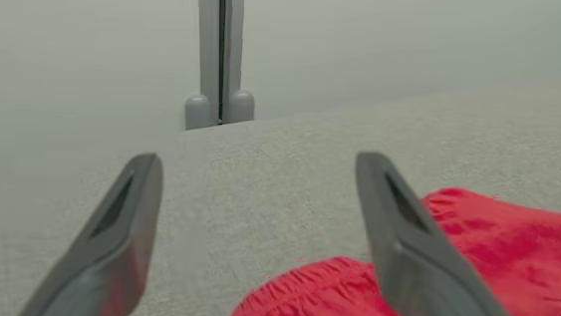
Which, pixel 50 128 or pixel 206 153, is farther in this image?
pixel 50 128

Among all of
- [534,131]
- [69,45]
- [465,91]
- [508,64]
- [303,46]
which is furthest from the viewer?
[508,64]

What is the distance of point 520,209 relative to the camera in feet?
0.861

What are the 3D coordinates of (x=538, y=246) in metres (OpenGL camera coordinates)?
(0.126, -0.043, -0.240)

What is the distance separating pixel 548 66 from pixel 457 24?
0.292 metres

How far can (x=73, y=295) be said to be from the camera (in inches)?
2.91

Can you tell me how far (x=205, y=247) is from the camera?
11.70 inches

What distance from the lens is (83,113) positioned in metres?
0.699

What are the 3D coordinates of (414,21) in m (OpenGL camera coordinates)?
(0.230, 0.236, -0.832)

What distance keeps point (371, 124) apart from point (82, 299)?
40.2 centimetres

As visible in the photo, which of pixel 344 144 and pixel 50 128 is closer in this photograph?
pixel 344 144

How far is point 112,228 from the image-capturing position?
8.5cm

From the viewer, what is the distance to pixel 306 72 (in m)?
0.807

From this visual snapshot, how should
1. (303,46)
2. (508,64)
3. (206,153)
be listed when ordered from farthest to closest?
(508,64)
(303,46)
(206,153)

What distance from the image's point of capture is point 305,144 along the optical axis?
1.359 feet

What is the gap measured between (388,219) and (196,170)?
11.65 inches

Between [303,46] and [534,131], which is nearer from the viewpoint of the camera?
[534,131]

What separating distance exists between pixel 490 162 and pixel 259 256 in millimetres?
222

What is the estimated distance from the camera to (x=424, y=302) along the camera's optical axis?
0.075 meters

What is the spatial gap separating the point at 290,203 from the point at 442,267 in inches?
10.36

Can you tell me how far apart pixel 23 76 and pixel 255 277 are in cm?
51.7

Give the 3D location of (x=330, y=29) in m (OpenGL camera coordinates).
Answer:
(0.081, 0.209, -0.780)

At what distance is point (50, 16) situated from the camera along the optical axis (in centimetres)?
61.0
